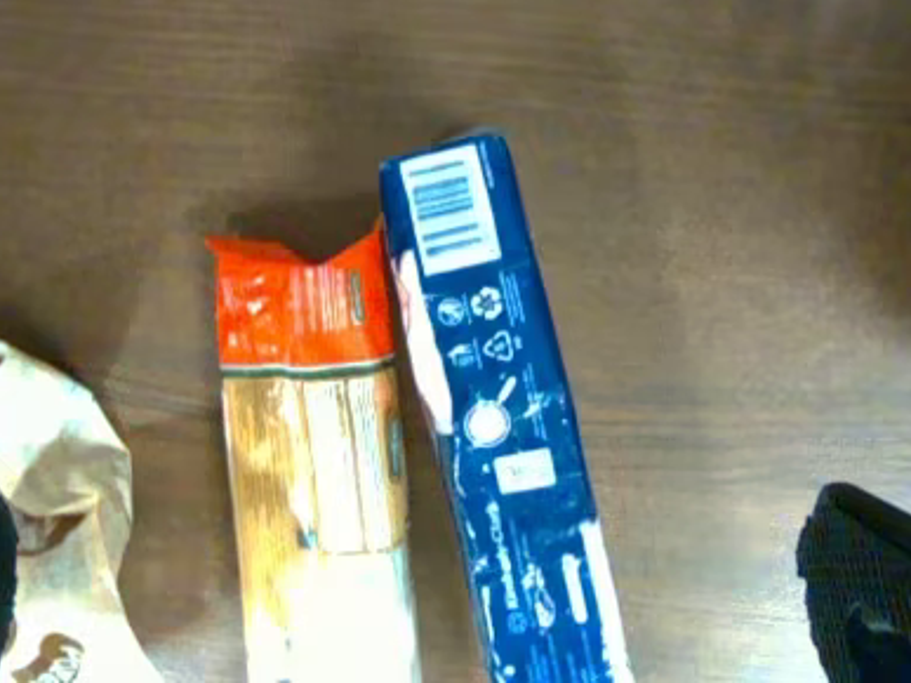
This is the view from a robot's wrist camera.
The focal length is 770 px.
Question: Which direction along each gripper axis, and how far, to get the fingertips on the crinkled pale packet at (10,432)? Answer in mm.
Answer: left 190 / down 148 / forward 202

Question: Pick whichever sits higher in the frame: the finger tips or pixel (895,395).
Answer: pixel (895,395)

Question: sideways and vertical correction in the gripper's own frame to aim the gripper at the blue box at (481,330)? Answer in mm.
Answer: right 19 / down 82

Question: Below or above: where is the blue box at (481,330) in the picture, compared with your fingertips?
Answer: above

